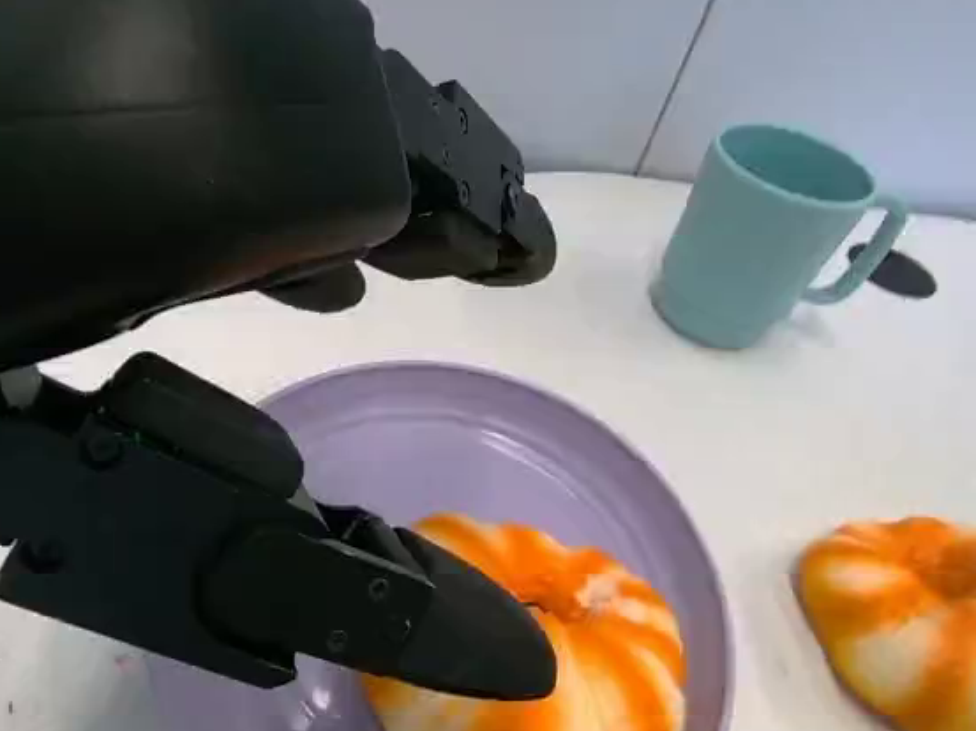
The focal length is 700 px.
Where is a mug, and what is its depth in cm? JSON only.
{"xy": [777, 196], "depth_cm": 31.3}
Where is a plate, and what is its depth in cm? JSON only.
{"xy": [405, 440], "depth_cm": 30.2}
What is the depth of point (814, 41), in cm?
42.6
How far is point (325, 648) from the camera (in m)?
0.106
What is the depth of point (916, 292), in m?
0.463
